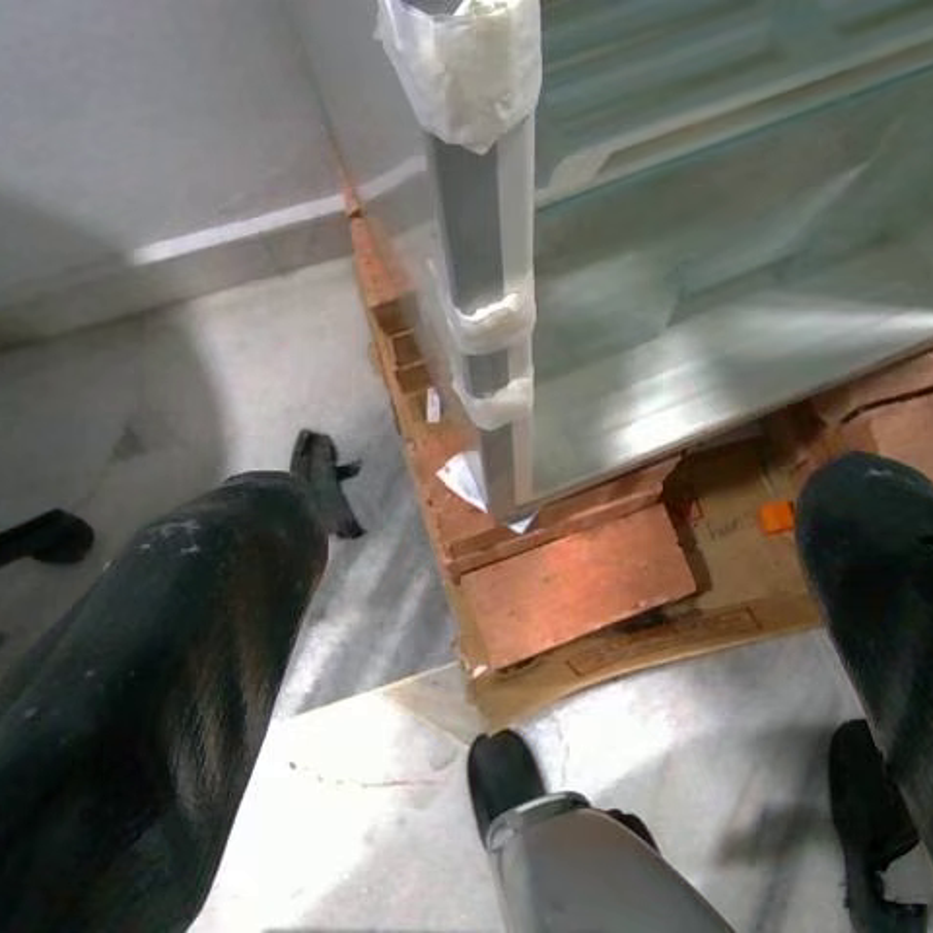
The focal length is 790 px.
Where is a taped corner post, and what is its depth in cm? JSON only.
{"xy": [465, 63], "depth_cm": 17.1}
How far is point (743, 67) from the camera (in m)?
0.357
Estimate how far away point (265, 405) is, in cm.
82.8
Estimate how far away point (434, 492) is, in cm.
60.2
